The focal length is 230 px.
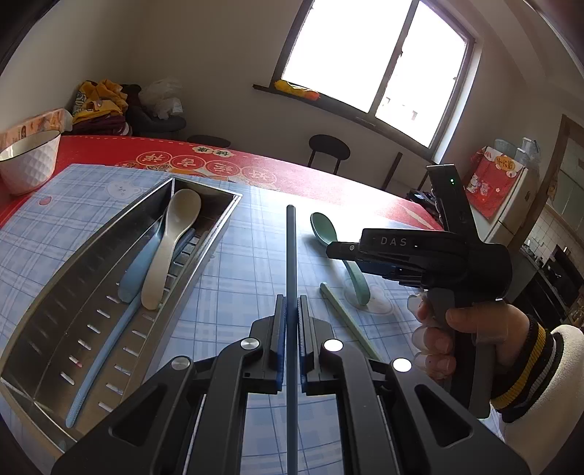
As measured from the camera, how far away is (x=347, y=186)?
22.11 inches

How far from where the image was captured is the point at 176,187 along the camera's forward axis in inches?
9.47

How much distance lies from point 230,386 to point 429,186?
6.392 ft

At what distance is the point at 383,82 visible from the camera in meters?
1.136

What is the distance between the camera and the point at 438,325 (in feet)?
0.467

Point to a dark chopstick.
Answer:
(291, 256)

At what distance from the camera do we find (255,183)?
39.1 centimetres

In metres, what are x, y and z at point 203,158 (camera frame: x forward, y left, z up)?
(0.419, 0.180, 0.177)

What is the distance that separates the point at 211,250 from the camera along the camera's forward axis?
19.9 cm

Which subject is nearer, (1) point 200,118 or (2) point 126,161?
(2) point 126,161

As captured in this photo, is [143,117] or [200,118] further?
[200,118]

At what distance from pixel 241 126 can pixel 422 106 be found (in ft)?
4.505

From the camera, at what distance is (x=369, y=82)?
3.737 ft

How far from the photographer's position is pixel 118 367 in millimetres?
99

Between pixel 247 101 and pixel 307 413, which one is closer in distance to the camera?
pixel 307 413

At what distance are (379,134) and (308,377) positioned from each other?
4.944 feet

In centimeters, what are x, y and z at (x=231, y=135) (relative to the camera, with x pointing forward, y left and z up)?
(110.1, 32.0, 59.1)

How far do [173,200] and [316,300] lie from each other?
0.186m
